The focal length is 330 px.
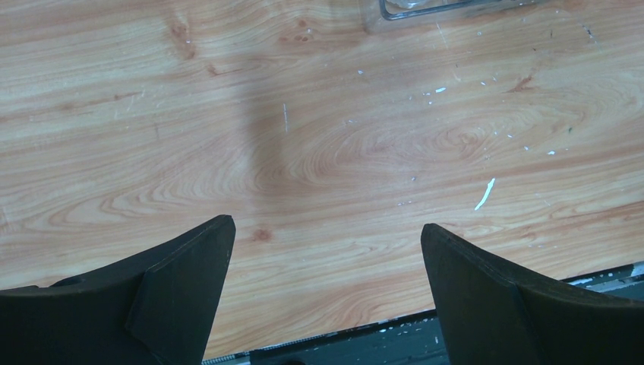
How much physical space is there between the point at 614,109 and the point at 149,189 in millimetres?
418

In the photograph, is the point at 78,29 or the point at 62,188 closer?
the point at 78,29

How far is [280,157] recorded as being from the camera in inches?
10.86

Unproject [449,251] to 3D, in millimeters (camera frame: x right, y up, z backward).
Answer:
(43, -23, -114)

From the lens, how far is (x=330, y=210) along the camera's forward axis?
292 millimetres

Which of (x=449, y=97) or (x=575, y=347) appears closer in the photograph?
(x=575, y=347)

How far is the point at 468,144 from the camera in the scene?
0.953 feet

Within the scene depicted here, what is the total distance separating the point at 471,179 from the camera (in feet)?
0.980

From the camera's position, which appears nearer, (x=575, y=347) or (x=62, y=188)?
(x=575, y=347)

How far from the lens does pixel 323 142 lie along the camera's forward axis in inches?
10.88

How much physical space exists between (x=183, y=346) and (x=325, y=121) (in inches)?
8.06

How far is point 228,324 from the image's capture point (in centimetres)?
30.9

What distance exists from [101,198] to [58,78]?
96 mm

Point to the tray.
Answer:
(456, 12)

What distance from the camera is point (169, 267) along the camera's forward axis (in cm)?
9.1

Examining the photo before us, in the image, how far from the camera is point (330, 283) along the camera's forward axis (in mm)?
310

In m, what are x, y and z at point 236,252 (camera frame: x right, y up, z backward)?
(-0.081, -0.060, -0.292)

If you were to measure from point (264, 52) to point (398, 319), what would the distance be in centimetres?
27.7
